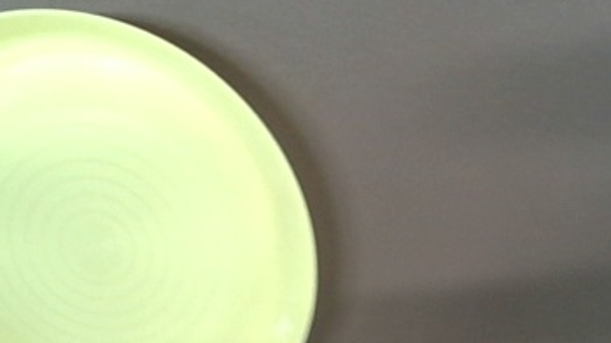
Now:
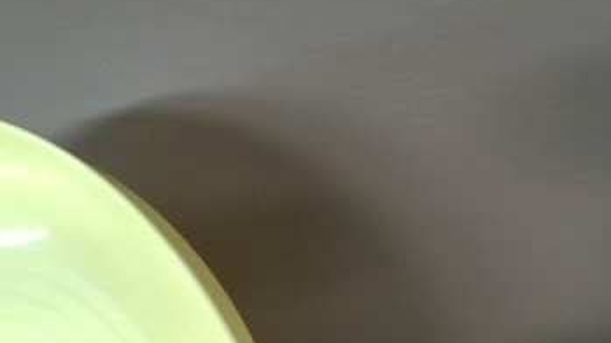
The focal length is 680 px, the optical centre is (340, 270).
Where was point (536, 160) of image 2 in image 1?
[252, 14]
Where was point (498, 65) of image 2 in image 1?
out of view
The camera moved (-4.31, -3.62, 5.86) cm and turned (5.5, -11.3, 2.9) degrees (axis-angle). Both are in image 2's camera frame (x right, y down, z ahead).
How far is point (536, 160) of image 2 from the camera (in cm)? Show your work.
Match in image 1: (252, 14)
Lens distortion: small
Corrected for the turn = (252, 14) rotated by (-5.5, 11.3, -2.9) degrees = (377, 89)
Disparity in x = 377 - 536 = -159 px
Pixels from centre = 377 - 340 = 37 px
Depth = (focal length * move right - pixels from centre * move ahead) / disparity = (680 * (-4.31) - 37 * 5.86) / (-159) = (-2930.8 - 216.82) / (-159) = -3147.62 / (-159) = 19.8 cm
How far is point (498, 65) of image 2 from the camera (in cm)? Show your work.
Match in image 1: out of view, so can't triangulate
Depth ≈ 19.1 cm
